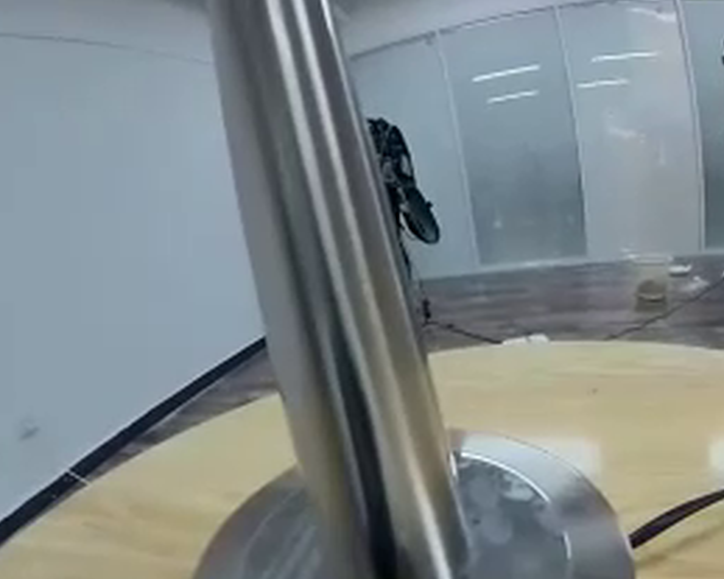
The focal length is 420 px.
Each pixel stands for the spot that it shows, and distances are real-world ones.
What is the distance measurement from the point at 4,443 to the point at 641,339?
127.36 inches

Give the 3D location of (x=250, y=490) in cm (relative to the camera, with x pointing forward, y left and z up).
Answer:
(22.6, 6.8, -11.7)

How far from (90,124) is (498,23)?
3.698 metres

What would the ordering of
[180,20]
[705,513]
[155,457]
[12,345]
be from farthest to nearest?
1. [180,20]
2. [12,345]
3. [155,457]
4. [705,513]

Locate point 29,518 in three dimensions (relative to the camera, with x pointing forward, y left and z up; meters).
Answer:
(1.487, 1.583, -0.988)

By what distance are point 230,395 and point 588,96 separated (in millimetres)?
4056

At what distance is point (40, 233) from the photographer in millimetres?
1922

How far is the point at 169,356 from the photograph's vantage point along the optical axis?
99.50 inches

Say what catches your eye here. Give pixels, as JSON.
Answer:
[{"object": "lamp pole", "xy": [317, 239]}]

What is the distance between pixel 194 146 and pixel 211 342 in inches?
56.13

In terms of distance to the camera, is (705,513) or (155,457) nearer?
(705,513)

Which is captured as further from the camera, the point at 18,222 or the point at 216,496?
the point at 18,222

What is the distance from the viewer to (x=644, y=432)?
21.0 centimetres

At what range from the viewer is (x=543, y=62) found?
380.8 centimetres

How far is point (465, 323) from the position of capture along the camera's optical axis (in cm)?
289.0

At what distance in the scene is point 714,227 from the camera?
133.25 inches

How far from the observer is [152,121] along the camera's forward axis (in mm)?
2672

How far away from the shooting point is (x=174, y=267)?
8.818ft
